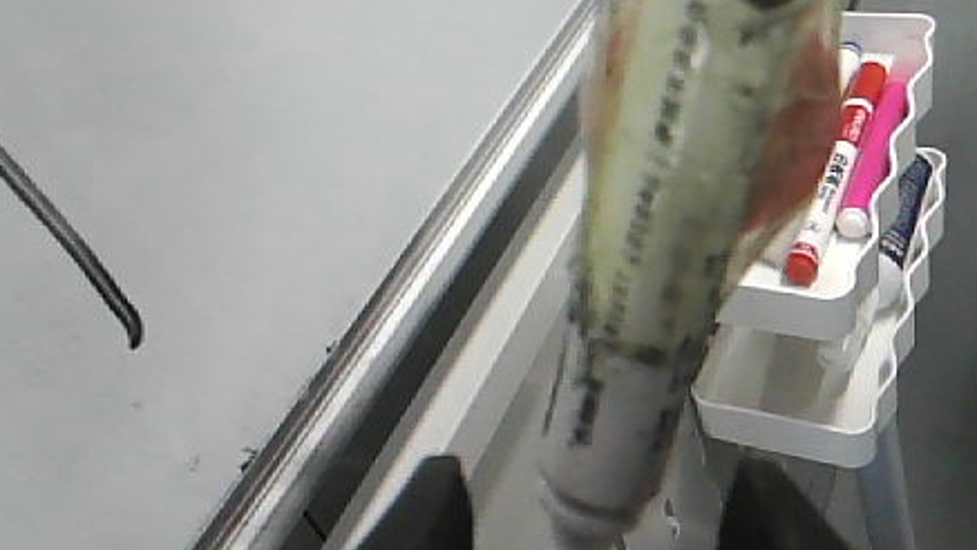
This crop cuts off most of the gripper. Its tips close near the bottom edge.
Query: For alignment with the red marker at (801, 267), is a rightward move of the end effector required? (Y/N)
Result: Y
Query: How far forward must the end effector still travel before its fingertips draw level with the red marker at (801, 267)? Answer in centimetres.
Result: 31.5 cm in the pointing direction.
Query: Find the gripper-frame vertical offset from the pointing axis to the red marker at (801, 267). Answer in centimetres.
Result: Move the gripper 10.2 cm down.
